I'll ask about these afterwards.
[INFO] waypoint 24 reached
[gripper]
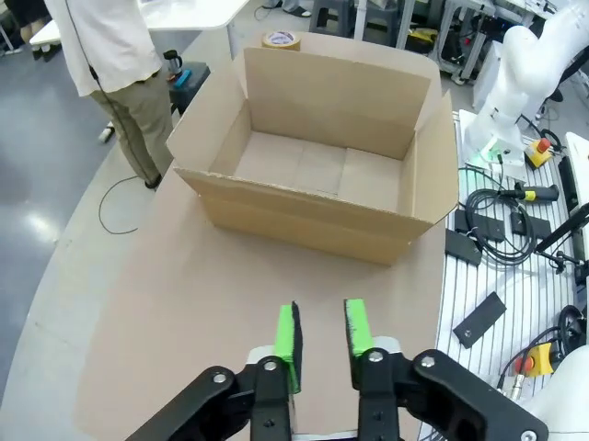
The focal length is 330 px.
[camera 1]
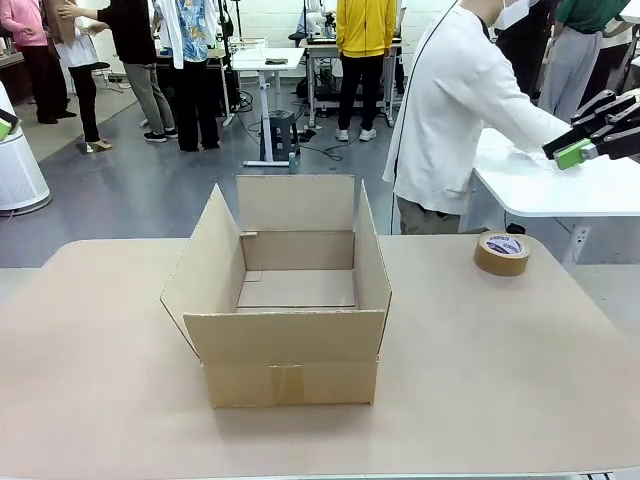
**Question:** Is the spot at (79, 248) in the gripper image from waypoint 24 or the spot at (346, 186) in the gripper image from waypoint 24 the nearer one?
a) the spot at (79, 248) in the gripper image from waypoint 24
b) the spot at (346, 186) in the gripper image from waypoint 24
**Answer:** b) the spot at (346, 186) in the gripper image from waypoint 24

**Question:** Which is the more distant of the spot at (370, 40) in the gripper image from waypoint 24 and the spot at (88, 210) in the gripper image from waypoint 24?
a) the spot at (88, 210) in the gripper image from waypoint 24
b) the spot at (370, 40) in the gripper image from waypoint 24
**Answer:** b) the spot at (370, 40) in the gripper image from waypoint 24

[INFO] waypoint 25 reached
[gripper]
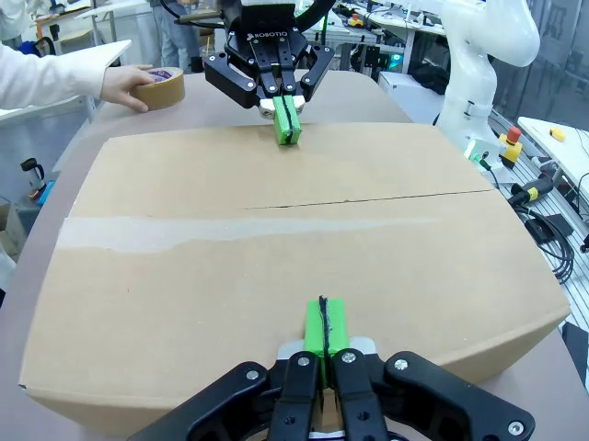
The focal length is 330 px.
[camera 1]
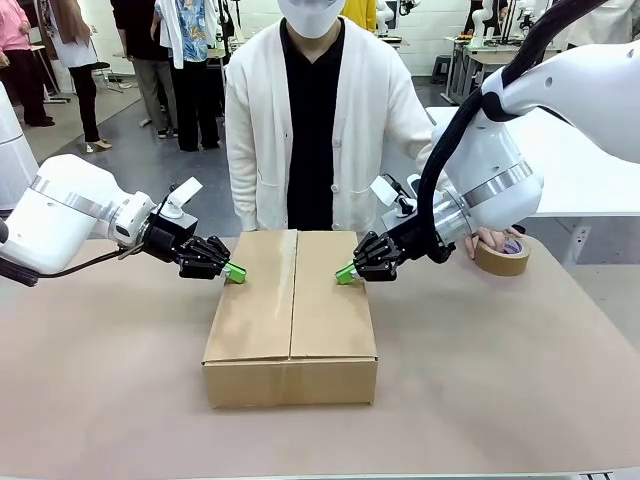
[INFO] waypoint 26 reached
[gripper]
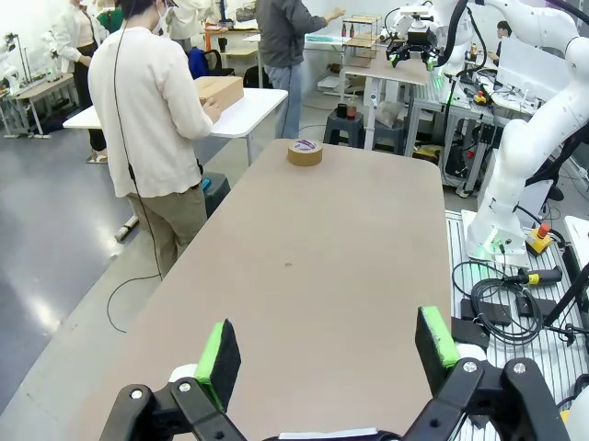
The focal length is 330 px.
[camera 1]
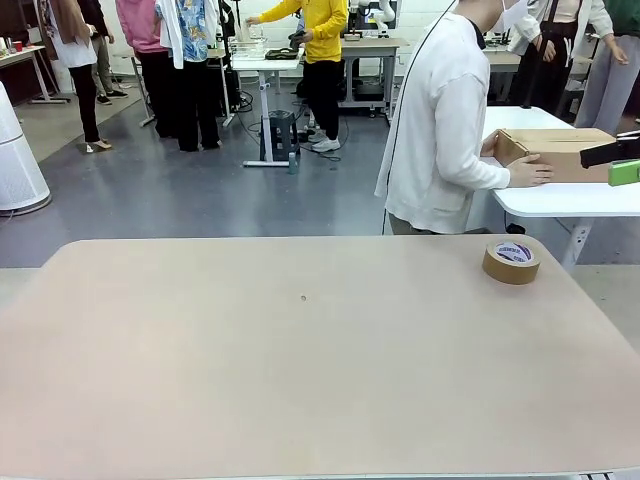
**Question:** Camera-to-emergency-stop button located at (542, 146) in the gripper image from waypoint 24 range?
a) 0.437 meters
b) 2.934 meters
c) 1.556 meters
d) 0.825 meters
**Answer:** d) 0.825 meters

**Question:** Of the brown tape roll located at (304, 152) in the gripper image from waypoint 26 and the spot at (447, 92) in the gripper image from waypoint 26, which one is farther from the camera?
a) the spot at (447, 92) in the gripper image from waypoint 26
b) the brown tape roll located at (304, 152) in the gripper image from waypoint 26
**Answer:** a) the spot at (447, 92) in the gripper image from waypoint 26

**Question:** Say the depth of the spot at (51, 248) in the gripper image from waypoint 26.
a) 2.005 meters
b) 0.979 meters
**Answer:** a) 2.005 meters

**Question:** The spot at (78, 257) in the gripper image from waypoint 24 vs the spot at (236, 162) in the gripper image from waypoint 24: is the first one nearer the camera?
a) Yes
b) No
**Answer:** b) No

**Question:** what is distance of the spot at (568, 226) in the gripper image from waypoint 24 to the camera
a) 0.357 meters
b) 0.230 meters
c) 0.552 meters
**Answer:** c) 0.552 meters

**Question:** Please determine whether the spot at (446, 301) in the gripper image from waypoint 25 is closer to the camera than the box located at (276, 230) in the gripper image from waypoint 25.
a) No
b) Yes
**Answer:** b) Yes

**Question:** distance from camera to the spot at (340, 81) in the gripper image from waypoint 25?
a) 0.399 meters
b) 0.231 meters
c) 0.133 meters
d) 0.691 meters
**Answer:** d) 0.691 meters

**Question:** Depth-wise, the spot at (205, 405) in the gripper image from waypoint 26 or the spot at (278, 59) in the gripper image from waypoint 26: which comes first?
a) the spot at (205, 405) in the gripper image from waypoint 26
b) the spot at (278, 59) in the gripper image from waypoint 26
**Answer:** a) the spot at (205, 405) in the gripper image from waypoint 26

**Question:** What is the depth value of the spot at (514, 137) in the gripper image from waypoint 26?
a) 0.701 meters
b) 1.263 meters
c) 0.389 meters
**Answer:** a) 0.701 meters

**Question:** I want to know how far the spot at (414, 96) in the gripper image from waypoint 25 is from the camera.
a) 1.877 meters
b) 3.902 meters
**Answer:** a) 1.877 meters

